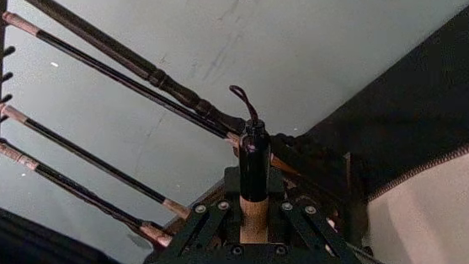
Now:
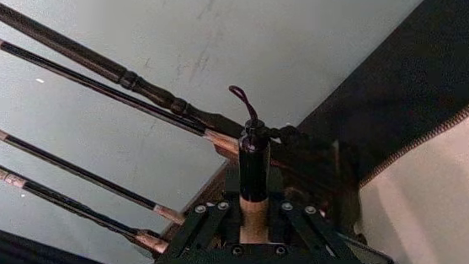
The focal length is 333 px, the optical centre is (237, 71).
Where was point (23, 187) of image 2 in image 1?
[35, 170]
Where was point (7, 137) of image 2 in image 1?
[27, 120]
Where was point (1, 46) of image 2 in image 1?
[37, 34]
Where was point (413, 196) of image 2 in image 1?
[425, 215]
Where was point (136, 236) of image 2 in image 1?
[140, 227]
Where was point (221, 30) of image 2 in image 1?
[241, 33]
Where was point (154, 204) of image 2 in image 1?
[163, 198]
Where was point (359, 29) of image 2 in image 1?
[378, 45]
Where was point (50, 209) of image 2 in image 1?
[49, 190]
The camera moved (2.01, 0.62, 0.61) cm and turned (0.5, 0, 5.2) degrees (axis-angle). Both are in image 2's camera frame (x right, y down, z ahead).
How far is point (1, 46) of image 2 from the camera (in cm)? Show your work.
Same point in image 1: (37, 34)
Lens distortion: small
Without the rotation = (37, 34) rotated by (-0.5, 0, -5.2) degrees = (35, 55)
Disparity in x = 35 − 1 = 34 px
Pixels from centre = 35 − 237 = -202 px
Depth = (focal length × move right − pixels from centre × move ahead) / disparity = (333 × 2.01 − (-202) × 0.61) / 34 = (669.33 − (-123.22)) / 34 = 792.55 / 34 = 23.3 cm
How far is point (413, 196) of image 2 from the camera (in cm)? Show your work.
Same point in image 1: (425, 215)
Lens distortion: small
Without the rotation = (425, 215) rotated by (-0.5, 0, -5.2) degrees = (438, 201)
Disparity in x = 438 − 413 = 25 px
Pixels from centre = 438 − 237 = 201 px
Depth = (focal length × move right − pixels from centre × move ahead) / disparity = (333 × 2.01 − 201 × 0.61) / 25 = (669.33 − 122.61) / 25 = 546.72 / 25 = 21.9 cm
